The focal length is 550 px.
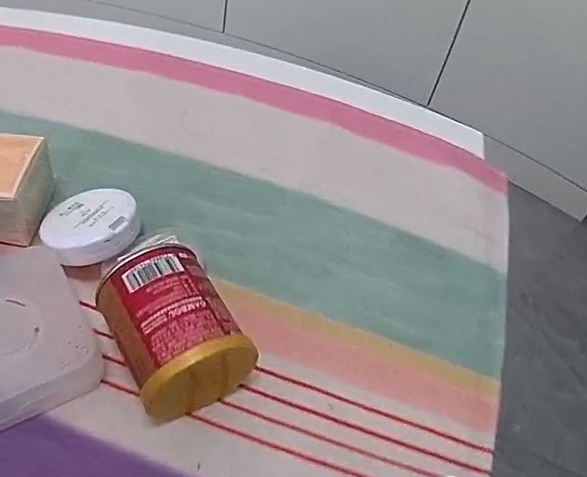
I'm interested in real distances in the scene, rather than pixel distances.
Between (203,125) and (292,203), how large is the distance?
91 mm

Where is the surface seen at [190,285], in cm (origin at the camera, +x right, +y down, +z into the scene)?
(-4.6, 2.1, 24.0)

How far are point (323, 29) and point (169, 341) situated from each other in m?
1.01

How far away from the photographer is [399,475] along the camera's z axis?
0.26 metres

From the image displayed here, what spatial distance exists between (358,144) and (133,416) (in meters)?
0.26

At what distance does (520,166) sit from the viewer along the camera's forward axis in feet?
3.77

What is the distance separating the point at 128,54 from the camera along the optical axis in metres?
0.43

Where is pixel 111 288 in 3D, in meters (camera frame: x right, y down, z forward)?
(-0.082, 0.022, 0.238)

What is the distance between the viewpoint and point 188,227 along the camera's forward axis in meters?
0.33

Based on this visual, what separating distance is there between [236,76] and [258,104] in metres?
0.04

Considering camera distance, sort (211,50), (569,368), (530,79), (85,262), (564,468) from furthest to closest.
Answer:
(530,79), (569,368), (564,468), (211,50), (85,262)

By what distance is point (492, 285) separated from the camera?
351 millimetres

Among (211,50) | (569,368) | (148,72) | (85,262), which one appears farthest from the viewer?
(569,368)

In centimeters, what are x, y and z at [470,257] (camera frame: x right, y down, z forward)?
(12.2, 1.0, 36.2)

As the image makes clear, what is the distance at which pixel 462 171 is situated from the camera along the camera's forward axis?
1.376ft

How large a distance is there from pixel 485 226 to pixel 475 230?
1.2 cm

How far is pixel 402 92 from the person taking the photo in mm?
1139

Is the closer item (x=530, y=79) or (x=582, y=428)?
(x=582, y=428)

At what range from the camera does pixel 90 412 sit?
24.2cm

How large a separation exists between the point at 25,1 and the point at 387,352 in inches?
55.09

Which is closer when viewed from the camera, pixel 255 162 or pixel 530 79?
pixel 255 162

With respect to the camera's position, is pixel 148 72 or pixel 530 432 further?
pixel 530 432

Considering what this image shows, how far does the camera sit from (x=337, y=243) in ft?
1.12
